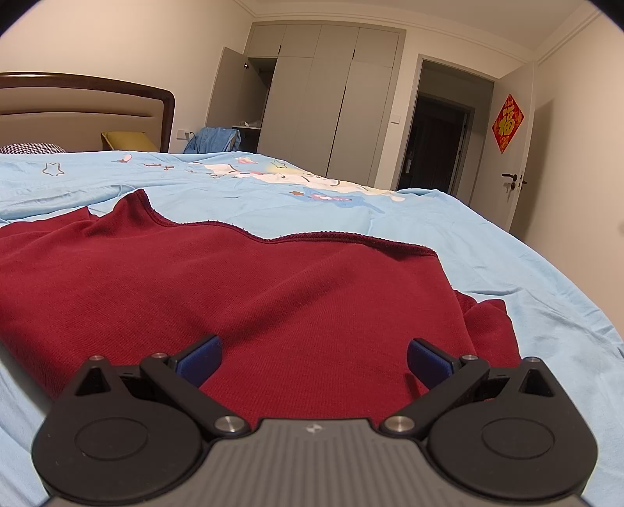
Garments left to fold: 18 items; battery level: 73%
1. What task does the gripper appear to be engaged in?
Handling or folding a red cloth item
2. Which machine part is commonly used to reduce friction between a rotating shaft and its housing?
A bearing
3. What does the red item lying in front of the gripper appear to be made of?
It appears to be made of a soft woven or knitted fabric.
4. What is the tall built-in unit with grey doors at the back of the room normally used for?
It is normally used for storing clothes and other household belongings.
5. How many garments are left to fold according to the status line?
There are 18 garments left to fold.
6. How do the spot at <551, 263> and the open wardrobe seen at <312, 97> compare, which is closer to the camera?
It's the spot at <551, 263>.
